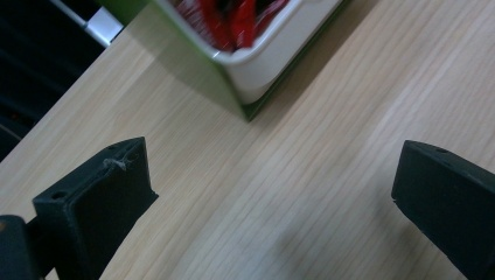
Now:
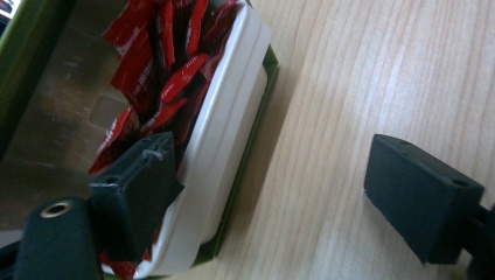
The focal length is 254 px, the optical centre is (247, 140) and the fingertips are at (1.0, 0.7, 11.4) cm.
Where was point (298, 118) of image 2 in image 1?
[377, 23]
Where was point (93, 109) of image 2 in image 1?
out of view
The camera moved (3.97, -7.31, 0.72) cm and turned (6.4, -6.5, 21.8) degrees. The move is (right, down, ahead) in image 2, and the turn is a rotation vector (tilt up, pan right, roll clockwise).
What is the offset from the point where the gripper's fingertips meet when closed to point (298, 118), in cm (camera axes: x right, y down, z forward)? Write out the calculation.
Match in image 1: (377, 23)
Lens distortion: small
Corrected for the turn = (377, 23) rotated by (-6.4, 6.5, -21.8) degrees = (358, 6)
Parallax in y = 6 - 118 = -112 px
Pixels from centre = 6 - 140 = -134 px
Depth = (focal length * move down - pixels from centre * move ahead) / parallax = (254 * (-7.31) - (-134) * 0.72) / (-112) = (-1856.74 - (-96.48)) / (-112) = -1760.26 / (-112) = 15.7 cm
Right of the camera = (x - centre x) * depth / focal length = (298 - 247) * 15.7 / 254 = 3.2 cm
Down from the camera = (y - centre y) * depth / focal length = (118 - 140) * 15.7 / 254 = -1.4 cm
Offset = (right, down, depth) - fingertips = (3.2, -1.4, 15.7) - (1.0, 0.7, 11.4) = (2.2, -2.1, 4.3) cm
Between the fingers? no
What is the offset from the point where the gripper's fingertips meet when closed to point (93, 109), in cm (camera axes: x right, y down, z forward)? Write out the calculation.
Match in image 1: out of view, so can't triangulate
Depth ≈ 12.5 cm
Right of the camera = (x - centre x) * depth / focal length = (93 - 247) * 12.5 / 254 = -7.6 cm
Down from the camera = (y - centre y) * depth / focal length = (109 - 140) * 12.5 / 254 = -1.5 cm
Offset = (right, down, depth) - fingertips = (-7.6, -1.5, 12.5) - (1.0, 0.7, 11.4) = (-8.6, -2.2, 1.1) cm
Between the fingers? no
